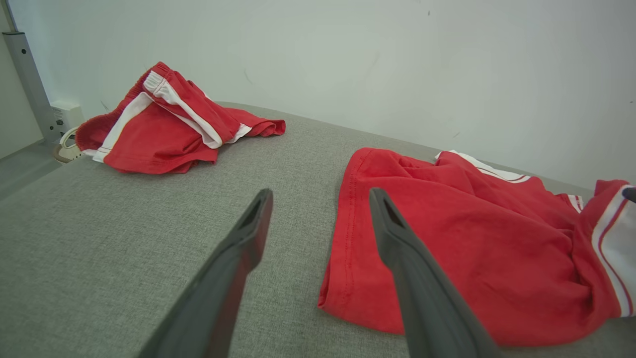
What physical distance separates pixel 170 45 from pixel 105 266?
0.596 m

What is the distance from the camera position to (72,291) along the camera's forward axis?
0.502 feet

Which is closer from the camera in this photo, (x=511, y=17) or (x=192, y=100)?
(x=192, y=100)

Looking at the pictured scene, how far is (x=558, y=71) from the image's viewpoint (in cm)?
51.9

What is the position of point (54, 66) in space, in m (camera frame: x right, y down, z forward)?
(-0.732, -0.296, 0.641)

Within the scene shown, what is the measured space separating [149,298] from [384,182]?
0.203 meters

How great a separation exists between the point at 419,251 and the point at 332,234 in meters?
0.151

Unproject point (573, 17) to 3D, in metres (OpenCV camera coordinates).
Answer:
(0.535, -0.323, 0.467)

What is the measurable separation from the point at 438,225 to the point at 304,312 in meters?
0.129

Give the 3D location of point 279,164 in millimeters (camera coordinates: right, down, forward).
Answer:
(-43, -9, 289)

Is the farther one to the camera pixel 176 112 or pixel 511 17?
pixel 511 17

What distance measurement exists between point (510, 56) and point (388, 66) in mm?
265

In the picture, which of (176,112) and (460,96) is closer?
(176,112)

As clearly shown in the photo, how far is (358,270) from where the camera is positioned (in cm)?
18.1

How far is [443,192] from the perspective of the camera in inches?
8.84

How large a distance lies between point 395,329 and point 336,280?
0.048 metres

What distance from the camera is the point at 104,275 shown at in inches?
6.44

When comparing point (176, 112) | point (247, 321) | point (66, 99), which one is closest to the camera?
point (247, 321)

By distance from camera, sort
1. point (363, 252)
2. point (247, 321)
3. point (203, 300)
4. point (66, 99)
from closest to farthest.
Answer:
point (203, 300) < point (247, 321) < point (363, 252) < point (66, 99)

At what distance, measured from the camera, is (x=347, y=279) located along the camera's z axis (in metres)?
0.172

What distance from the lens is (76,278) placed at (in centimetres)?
16.0

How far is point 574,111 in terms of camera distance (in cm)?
55.2

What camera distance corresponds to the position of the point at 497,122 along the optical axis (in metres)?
0.585
